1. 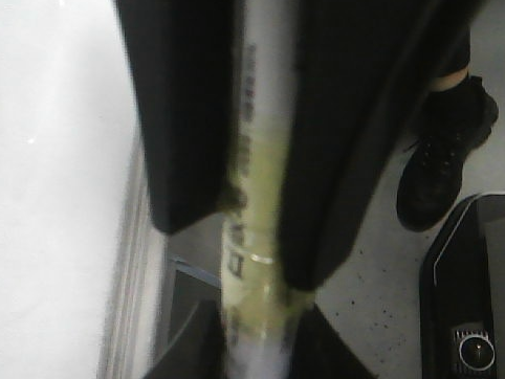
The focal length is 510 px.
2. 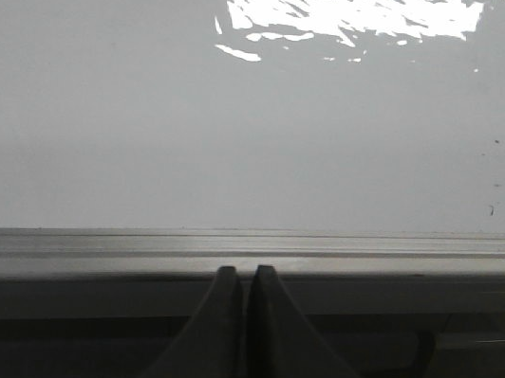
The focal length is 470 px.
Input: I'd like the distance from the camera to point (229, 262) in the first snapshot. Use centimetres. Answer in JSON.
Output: {"value_cm": 8.6}
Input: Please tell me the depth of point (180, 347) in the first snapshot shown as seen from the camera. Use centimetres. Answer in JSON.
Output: {"value_cm": 9.0}
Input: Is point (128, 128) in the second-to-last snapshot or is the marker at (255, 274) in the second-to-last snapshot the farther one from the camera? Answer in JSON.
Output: {"value": "point (128, 128) in the second-to-last snapshot"}
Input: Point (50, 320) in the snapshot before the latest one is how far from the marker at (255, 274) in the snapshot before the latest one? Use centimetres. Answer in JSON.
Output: {"value_cm": 11.7}
